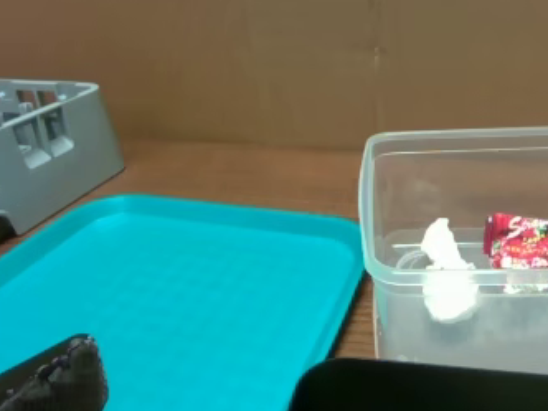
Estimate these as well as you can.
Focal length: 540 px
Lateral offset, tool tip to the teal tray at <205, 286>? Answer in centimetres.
left: 12.1 cm
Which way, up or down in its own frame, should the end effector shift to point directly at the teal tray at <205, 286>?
down
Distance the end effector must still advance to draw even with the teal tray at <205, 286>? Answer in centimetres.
around 27.3 cm
